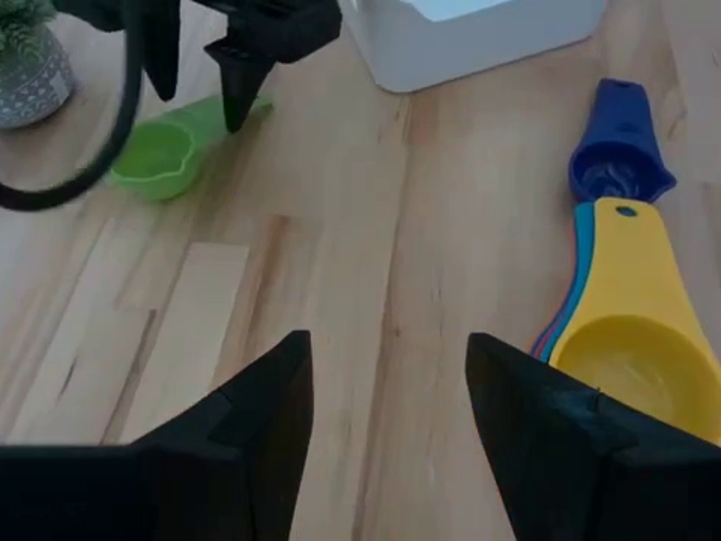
Question: Should you shift left or right to be lined up with the green cup? Reply in plain English.
Answer: It's left for the green cup.

Question: Figure out if the end effector must move up or down in its own image frame to point at the green cup. Reply in plain English.
Answer: Go up to aim at the green cup.

Question: Please estimate how far the green cup lies ahead of the gripper tips along its pointing axis. Reply in plain English.
Answer: Approximately 262mm.

